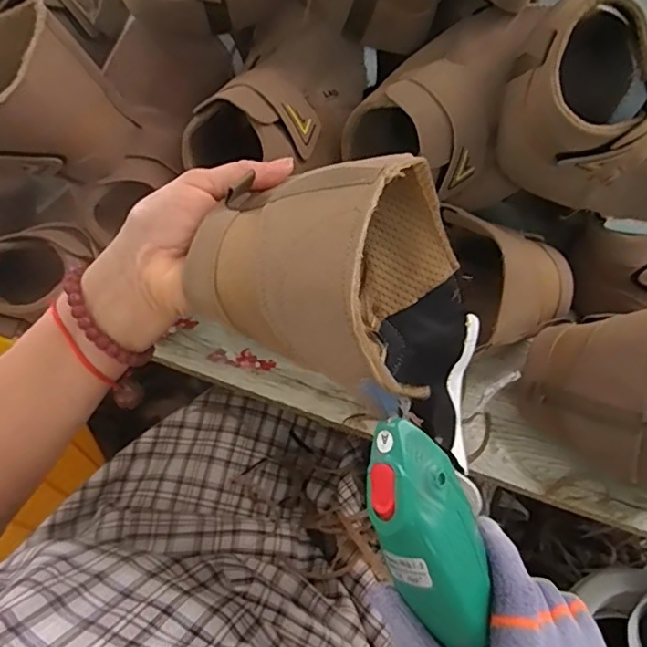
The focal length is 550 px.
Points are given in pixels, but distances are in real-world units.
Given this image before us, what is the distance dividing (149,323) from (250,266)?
0.255 ft

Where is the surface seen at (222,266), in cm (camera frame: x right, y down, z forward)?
(-5.2, -2.9, 28.4)

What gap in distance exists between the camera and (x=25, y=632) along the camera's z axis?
0.760 feet

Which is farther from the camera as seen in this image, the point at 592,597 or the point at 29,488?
the point at 592,597

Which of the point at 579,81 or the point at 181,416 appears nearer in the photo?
the point at 579,81

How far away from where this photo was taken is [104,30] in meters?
0.617

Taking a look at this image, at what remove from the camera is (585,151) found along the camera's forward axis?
41.2cm

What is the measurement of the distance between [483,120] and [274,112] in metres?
0.184

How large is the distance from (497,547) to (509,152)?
34.2 cm

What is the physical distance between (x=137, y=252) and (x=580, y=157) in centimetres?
33.8

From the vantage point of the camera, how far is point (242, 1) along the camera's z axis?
1.717ft

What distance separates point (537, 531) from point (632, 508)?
1.569 ft

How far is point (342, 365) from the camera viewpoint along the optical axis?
253 millimetres

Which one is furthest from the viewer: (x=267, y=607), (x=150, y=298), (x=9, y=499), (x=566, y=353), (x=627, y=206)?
(x=627, y=206)

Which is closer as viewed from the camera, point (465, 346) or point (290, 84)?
point (465, 346)

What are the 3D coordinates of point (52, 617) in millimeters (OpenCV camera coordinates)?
(-120, 130, 246)

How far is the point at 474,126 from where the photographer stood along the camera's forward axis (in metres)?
0.471

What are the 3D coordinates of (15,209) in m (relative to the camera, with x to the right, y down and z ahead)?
(-0.321, -0.119, 0.589)

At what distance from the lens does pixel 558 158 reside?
16.83 inches

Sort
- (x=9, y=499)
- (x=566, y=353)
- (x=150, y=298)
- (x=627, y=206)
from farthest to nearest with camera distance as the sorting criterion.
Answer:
(x=627, y=206) → (x=566, y=353) → (x=9, y=499) → (x=150, y=298)

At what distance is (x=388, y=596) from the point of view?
268 mm

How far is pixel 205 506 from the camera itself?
0.541 metres

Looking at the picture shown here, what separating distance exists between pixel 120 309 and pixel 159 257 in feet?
0.121
